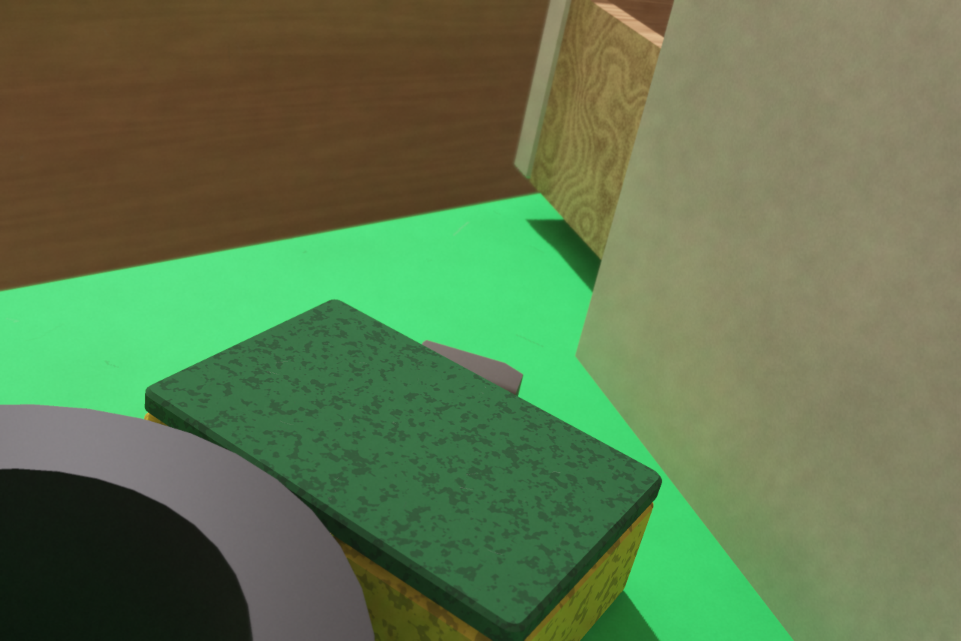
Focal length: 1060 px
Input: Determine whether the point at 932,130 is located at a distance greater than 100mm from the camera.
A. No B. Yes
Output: B
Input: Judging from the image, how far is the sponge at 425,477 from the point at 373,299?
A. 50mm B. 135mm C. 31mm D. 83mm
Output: B
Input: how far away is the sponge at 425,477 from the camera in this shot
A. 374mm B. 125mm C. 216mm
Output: C
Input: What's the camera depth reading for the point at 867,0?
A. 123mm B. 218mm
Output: B
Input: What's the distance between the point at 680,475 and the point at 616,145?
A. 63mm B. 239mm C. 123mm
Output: C
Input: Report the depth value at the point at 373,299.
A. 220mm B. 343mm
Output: B
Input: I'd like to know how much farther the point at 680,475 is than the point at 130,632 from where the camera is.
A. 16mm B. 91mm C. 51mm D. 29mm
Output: B
